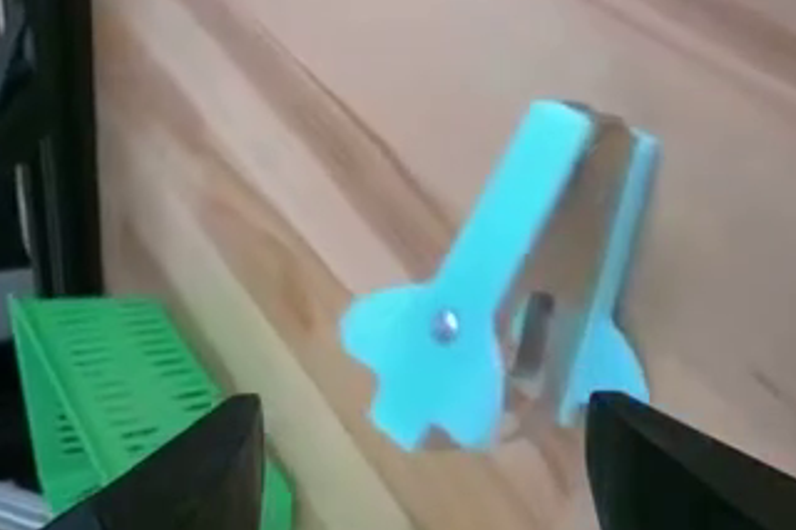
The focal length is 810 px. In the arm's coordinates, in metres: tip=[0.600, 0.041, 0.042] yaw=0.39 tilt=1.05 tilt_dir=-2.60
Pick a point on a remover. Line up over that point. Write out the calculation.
Remover: pixel (508, 284)
Spot straight below the gripper: (486, 420)
Error right in the image ≈ -0.007 m (measured in the arm's xy plane; from this camera angle, the point appears right of the landing spot)
Error up in the image ≈ 0.016 m
Image right, in the arm's axes = (cos(yaw), sin(yaw)) = (cos(0.39), sin(0.39)) = (0.925, 0.380)
Image up, in the arm's axes = (-sin(yaw), cos(yaw)) = (-0.380, 0.925)
Move = error right * image right + error up * image up = -0.007 * (0.925, 0.380) + 0.016 * (-0.380, 0.925) = (-0.013, 0.012) m
Target = tip + move = (0.600, 0.041) + (-0.013, 0.012) = (0.587, 0.053) m
Distance to move = sqrt((-0.013)^2 + 0.012^2) = 0.018 m
Already lined up (within 0.02 m)? 0.018 < 0.02, so yes
